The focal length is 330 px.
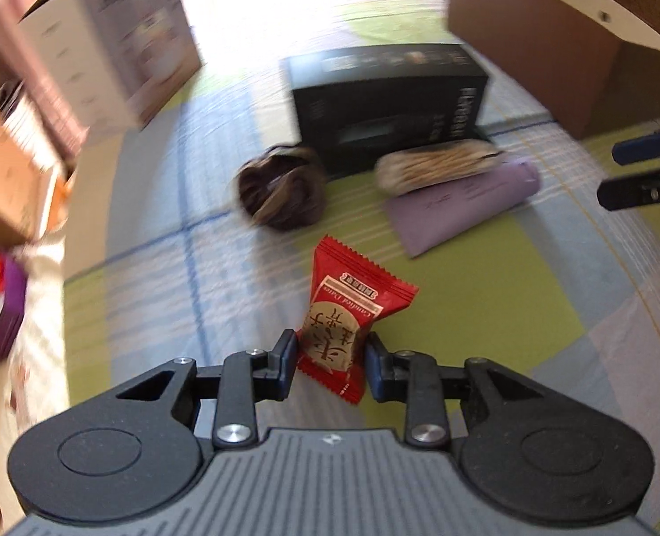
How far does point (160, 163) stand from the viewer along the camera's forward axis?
0.255 meters

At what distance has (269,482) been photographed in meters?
0.048

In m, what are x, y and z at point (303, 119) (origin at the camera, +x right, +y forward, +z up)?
(-0.016, 0.181, 0.087)

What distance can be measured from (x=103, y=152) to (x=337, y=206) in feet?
0.866

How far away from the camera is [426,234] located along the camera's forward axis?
7.73 inches

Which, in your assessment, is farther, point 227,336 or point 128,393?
point 227,336

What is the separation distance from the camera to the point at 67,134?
1.006 m

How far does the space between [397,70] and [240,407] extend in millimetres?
183

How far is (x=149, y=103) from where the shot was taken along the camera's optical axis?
0.276 metres

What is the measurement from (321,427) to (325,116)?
173 mm

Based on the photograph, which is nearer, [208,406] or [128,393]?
[128,393]

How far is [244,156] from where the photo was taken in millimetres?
247

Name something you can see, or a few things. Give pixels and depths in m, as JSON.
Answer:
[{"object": "dark hair scrunchie", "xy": [283, 189], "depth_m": 0.170}, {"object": "lilac tube", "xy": [467, 204], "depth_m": 0.190}, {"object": "red snack packet", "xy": [345, 331], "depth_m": 0.138}, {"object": "black carton", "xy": [387, 109], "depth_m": 0.182}]

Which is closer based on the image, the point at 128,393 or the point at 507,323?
the point at 128,393

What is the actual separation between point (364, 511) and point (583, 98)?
1.089 feet

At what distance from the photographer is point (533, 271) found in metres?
0.183

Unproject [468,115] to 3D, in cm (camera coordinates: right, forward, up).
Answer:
(9.2, 18.9, 10.0)

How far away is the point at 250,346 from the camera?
180 millimetres
